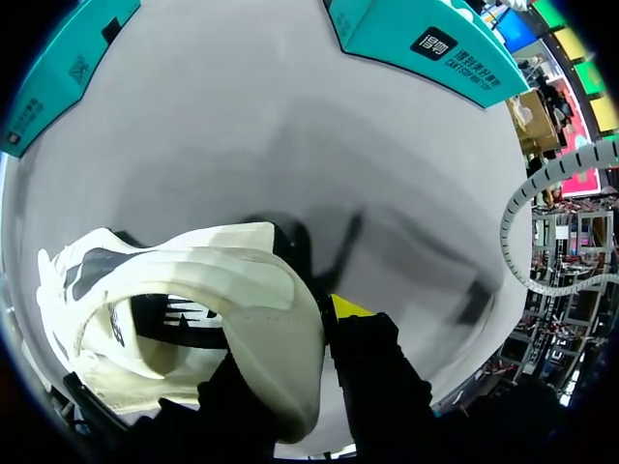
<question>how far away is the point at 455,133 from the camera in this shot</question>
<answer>24.3 cm.</answer>
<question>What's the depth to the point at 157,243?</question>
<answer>14.6 cm.</answer>
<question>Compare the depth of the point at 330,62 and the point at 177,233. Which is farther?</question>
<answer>The point at 330,62.</answer>
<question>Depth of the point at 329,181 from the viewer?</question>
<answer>18.7 cm.</answer>
